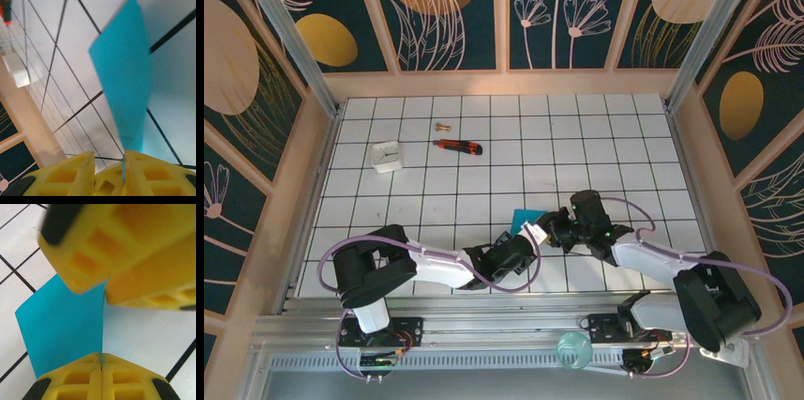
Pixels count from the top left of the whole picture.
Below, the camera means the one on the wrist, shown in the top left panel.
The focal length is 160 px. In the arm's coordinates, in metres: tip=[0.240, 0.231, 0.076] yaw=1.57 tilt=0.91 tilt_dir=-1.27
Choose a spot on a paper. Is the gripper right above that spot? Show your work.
Paper: pixel (126, 81)
Going straight down, the gripper lands at: (174, 108)
Gap right in the image: about -0.050 m
Gap up in the image: about 0.001 m
Image right, in the arm's axes = (cos(yaw), sin(yaw)) = (cos(1.57), sin(1.57)) = (0.001, 1.000)
Image up, in the arm's axes = (-sin(yaw), cos(yaw)) = (-1.000, 0.001)
Move = gap right * image right + gap up * image up = -0.050 * (0.001, 1.000) + 0.001 * (-1.000, 0.001) = (-0.001, -0.050) m
New position = tip + move = (0.240, 0.231) + (-0.001, -0.050) = (0.239, 0.181) m
Length of the move = sqrt((-0.001)^2 + (-0.050)^2) = 0.050 m
Lined up (within 0.02 m)? 0.050 >= 0.02, so no
